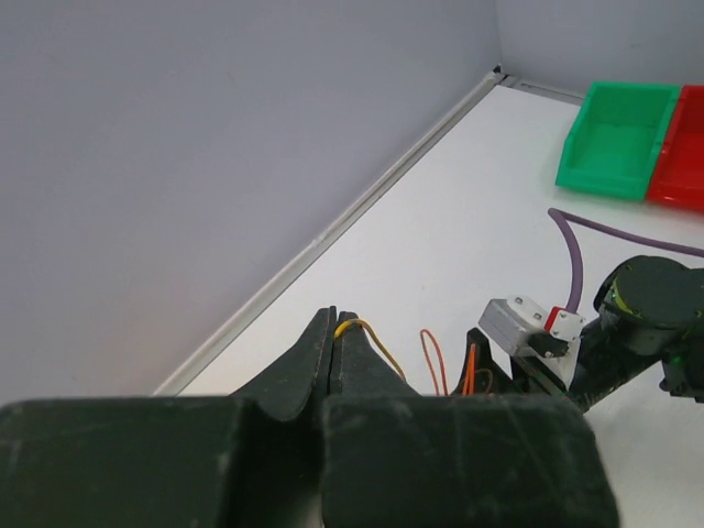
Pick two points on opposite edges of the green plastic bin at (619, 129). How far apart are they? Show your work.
Real span ≈ 12.2 cm
Opposite edges: (575, 121), (659, 149)
Span in pixels = √((659 - 575)² + (149 - 121)²) = 89 px
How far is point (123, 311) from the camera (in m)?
0.620
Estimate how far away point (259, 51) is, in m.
0.562
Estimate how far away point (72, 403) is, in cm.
3.4
